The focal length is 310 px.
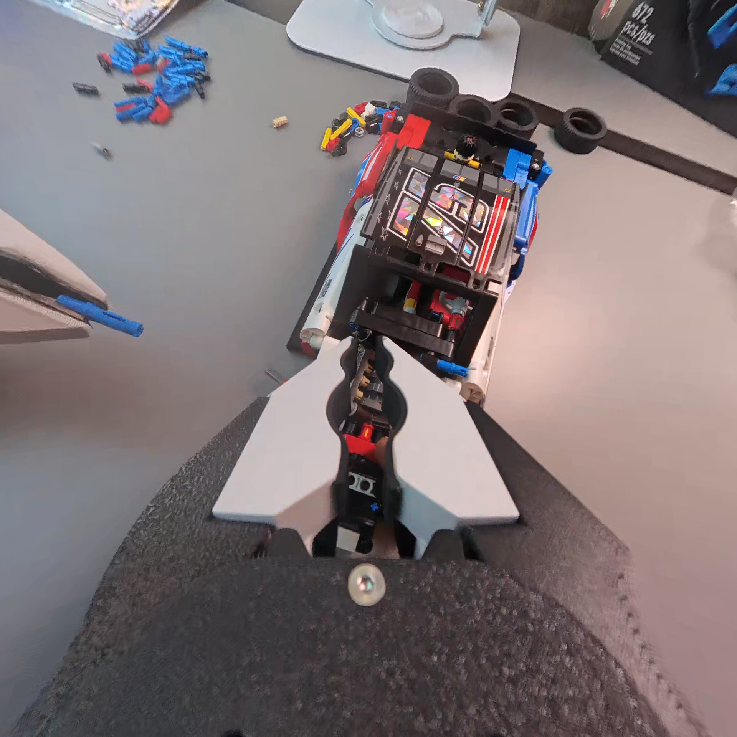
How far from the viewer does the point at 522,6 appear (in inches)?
40.43

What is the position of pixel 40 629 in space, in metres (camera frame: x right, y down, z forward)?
(-0.149, 0.119, 0.141)

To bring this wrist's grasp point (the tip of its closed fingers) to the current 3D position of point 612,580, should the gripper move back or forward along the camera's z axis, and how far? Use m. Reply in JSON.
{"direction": "back", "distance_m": 0.099}

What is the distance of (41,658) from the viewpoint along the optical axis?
0.451 ft

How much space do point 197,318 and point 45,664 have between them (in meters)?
0.18

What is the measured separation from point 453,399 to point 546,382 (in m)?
0.15

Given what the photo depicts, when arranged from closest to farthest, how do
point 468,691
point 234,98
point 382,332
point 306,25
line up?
point 468,691
point 382,332
point 234,98
point 306,25

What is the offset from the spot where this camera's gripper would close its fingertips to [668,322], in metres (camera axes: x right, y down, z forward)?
(0.226, -0.020, 0.080)

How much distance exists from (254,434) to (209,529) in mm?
26

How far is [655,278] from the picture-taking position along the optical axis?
24.7 cm

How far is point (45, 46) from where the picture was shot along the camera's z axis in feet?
0.86

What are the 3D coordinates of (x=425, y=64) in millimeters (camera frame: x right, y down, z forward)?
(56, -299, 304)

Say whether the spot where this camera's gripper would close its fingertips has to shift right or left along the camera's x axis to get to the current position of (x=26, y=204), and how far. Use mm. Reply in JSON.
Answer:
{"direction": "left", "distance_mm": 234}

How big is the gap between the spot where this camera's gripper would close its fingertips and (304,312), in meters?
0.07

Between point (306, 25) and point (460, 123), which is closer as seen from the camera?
point (460, 123)

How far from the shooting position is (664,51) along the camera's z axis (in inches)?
12.31

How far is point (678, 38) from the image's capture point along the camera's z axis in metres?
0.30

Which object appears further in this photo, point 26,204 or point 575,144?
point 575,144

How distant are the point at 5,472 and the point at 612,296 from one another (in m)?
0.40

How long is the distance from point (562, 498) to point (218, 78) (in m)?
0.39

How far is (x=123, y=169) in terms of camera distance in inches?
9.05

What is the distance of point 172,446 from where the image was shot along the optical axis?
172mm

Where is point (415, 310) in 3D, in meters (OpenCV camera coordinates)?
(0.026, -0.032, 0.171)

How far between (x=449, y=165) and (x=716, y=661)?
302 millimetres

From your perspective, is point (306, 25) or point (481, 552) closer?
point (481, 552)

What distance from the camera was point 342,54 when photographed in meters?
0.29

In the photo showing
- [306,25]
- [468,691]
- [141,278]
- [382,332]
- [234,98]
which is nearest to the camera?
[468,691]
